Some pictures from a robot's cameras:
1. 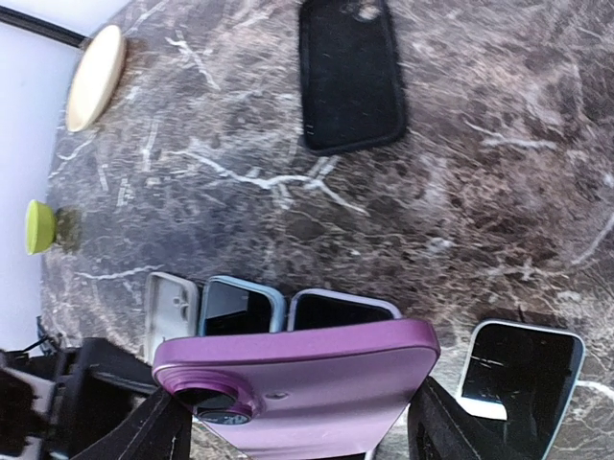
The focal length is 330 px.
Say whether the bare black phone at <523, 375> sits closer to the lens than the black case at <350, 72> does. yes
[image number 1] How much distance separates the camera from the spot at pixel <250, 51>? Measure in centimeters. 28.0
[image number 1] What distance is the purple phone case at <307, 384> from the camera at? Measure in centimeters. 7.3
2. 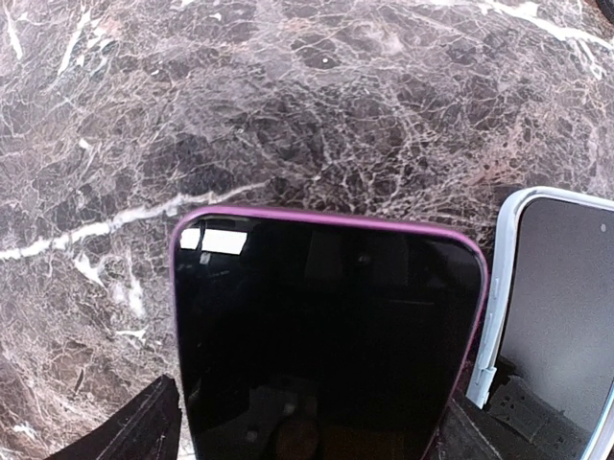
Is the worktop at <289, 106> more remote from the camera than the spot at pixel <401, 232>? yes
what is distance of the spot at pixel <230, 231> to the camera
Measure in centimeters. 9.7
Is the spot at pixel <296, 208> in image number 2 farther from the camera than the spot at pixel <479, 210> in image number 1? no
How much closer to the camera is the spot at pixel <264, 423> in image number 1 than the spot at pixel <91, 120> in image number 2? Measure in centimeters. 3.0
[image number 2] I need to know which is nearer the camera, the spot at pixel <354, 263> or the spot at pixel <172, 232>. spot at pixel <354, 263>
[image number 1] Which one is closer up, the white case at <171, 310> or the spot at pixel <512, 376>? spot at pixel <512, 376>
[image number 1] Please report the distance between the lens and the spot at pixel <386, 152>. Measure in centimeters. 20.8
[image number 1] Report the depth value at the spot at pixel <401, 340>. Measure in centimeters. 6.5
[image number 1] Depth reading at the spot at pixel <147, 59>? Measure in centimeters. 38.8
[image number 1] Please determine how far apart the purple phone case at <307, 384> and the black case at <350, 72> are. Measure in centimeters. 21.3
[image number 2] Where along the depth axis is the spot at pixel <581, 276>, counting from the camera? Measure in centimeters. 8.7
